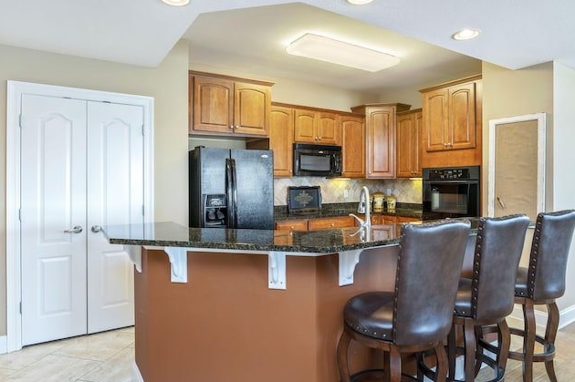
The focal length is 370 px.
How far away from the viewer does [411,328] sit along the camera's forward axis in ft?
4.75

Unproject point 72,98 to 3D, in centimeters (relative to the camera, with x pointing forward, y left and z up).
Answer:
(305, 179, 77)

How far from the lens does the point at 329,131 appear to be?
15.9ft

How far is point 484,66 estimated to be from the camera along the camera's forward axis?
11.9 feet

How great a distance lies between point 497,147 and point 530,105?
447 millimetres

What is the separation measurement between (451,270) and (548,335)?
138 cm

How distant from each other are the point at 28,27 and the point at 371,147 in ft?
12.9

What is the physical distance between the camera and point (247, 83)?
3.96 metres

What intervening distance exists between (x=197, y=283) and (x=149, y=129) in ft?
6.58

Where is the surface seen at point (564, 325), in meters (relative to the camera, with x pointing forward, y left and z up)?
(3.36, -2.54, -1.23)

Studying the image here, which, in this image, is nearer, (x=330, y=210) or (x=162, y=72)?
(x=162, y=72)

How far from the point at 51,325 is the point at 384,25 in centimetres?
345

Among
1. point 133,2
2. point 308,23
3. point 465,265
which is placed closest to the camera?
point 133,2

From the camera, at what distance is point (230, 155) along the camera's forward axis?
11.6 ft

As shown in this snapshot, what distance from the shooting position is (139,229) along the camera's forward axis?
200 cm

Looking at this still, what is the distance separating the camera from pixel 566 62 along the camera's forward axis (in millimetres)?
3202

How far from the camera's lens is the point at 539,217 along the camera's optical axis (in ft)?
6.78

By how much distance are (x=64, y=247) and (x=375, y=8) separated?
9.80ft

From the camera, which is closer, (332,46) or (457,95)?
(332,46)

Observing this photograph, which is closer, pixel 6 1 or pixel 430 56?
pixel 6 1

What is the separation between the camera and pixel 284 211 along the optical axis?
4.84 m

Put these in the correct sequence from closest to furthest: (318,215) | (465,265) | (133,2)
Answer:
1. (133,2)
2. (465,265)
3. (318,215)

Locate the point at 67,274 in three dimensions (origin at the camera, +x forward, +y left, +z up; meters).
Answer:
(3.08, 1.84, -0.70)
